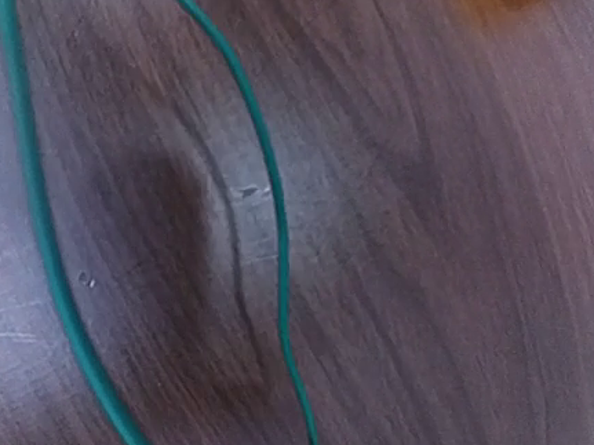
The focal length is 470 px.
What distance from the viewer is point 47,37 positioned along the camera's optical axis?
12.4 cm

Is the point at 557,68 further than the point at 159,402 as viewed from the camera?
Yes

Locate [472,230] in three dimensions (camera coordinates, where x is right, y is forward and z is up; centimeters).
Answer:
(6.1, 15.5, -0.3)

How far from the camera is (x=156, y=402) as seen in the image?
133 millimetres

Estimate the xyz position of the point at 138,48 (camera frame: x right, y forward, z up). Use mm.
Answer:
(-48, 130, 53)

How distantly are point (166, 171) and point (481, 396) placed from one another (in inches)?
5.36

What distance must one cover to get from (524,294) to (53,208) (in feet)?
0.54

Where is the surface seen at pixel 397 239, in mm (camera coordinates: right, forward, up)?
(32, 149, -5)

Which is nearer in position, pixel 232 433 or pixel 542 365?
pixel 232 433

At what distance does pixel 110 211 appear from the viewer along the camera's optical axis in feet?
0.42

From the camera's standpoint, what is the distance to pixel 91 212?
0.13 meters

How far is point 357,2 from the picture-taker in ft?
0.47

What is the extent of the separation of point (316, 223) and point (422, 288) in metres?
0.04

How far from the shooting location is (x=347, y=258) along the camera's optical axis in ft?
0.48

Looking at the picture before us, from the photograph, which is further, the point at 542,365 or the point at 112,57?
the point at 542,365

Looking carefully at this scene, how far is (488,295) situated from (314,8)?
115 mm

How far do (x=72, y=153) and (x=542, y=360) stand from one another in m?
0.18

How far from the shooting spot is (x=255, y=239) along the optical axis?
13.9 cm

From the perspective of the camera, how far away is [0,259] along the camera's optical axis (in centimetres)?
12.2

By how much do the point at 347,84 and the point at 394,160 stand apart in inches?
1.12

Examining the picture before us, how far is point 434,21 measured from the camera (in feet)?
0.49
